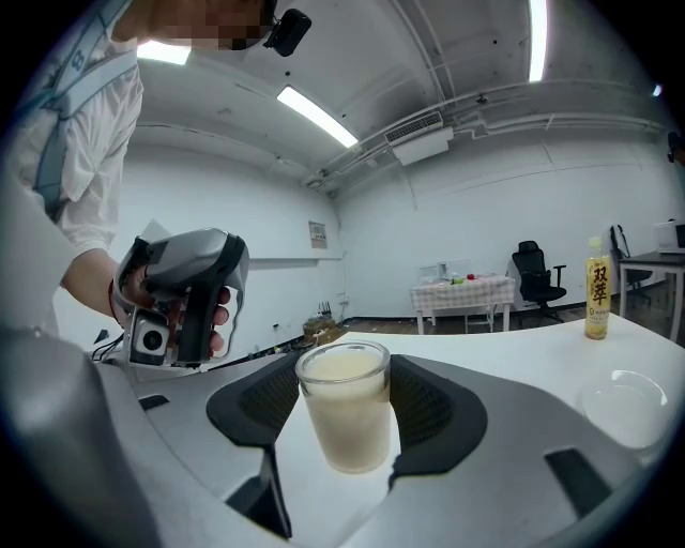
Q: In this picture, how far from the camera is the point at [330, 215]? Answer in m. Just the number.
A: 3.51
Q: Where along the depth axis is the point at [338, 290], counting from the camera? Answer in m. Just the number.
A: 3.50
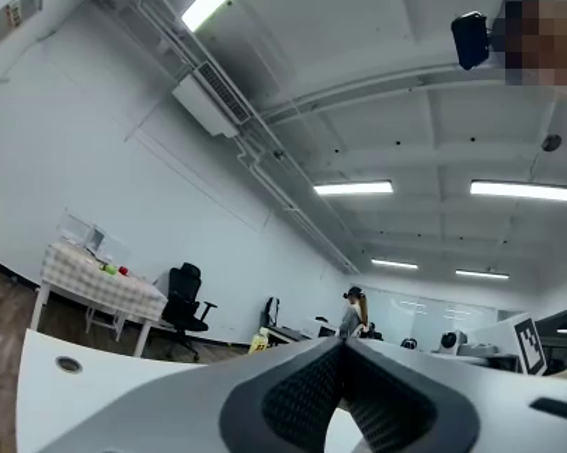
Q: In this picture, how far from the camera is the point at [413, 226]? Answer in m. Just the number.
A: 4.28
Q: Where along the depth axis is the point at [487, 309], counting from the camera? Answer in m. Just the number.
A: 3.31
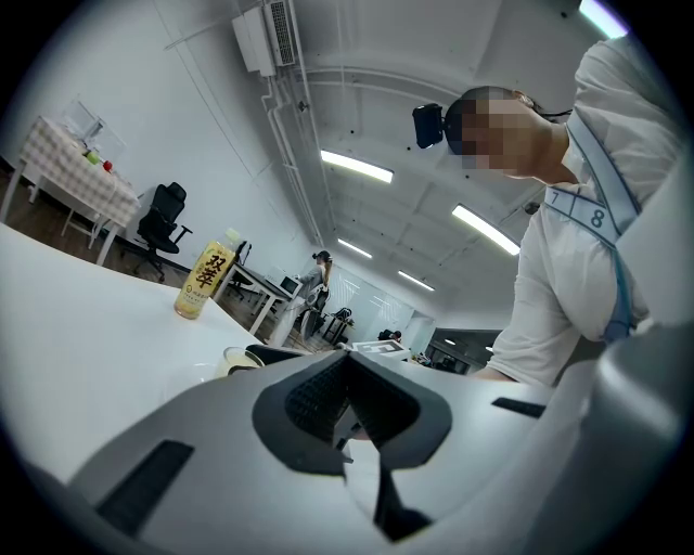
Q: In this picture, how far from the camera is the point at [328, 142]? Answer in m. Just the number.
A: 2.81
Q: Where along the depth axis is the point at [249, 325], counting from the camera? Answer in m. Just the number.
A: 2.41
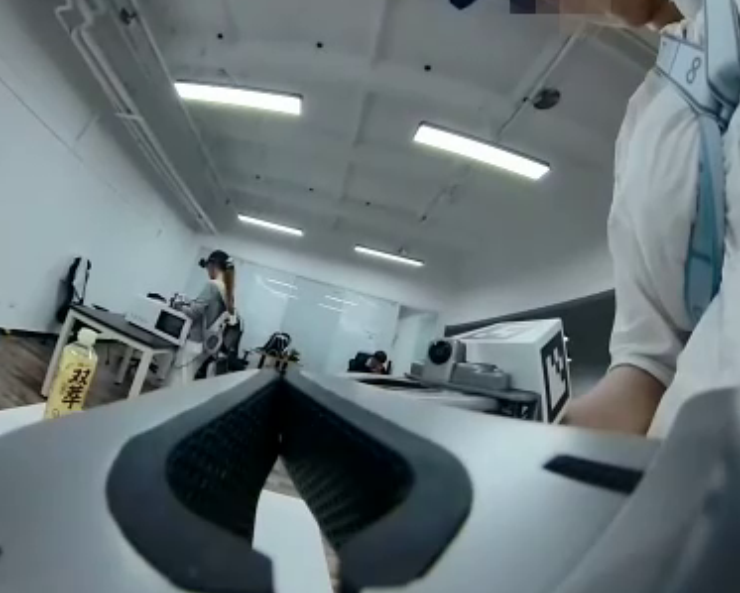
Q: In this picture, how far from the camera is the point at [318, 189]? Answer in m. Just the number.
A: 4.90
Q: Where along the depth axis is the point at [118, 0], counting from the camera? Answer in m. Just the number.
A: 1.13
